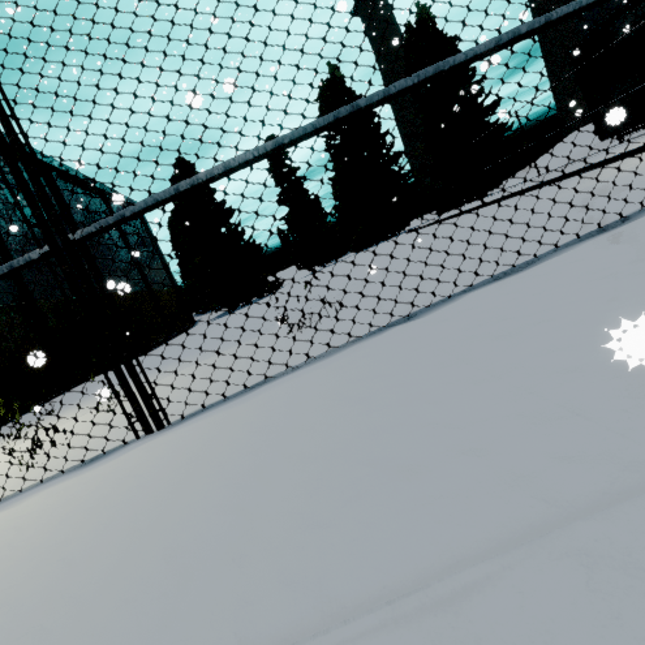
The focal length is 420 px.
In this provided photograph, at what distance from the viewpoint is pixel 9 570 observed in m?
1.56

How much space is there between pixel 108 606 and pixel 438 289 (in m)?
2.86

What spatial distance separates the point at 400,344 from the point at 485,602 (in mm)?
1688

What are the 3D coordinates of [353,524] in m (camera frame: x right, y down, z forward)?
(0.07, 0.47, 0.98)

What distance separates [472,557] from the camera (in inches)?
30.2

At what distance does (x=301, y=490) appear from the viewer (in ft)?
4.10

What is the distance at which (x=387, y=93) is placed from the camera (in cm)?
262

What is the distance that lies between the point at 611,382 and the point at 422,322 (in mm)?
1424

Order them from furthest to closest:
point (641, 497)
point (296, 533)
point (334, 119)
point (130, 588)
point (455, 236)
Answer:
1. point (455, 236)
2. point (334, 119)
3. point (130, 588)
4. point (296, 533)
5. point (641, 497)

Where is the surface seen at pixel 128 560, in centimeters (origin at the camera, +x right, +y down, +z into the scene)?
(-60, 73, 126)

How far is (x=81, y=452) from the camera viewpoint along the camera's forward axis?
314cm

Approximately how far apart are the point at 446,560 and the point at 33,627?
1.14 meters

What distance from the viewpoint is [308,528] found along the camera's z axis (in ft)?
3.42

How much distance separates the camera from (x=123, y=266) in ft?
122

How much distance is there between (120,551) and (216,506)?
0.35 m

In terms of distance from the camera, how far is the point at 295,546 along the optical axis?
1.00 metres

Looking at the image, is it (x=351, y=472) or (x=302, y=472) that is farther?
(x=302, y=472)

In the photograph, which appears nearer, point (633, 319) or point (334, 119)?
point (633, 319)

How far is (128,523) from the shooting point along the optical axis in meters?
1.52

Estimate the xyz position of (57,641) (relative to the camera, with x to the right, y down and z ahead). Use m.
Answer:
(-0.66, 0.79, 1.02)

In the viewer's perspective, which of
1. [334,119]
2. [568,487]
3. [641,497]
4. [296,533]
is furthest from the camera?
[334,119]

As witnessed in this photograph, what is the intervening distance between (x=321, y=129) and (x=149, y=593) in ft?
8.23

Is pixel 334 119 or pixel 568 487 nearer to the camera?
pixel 568 487
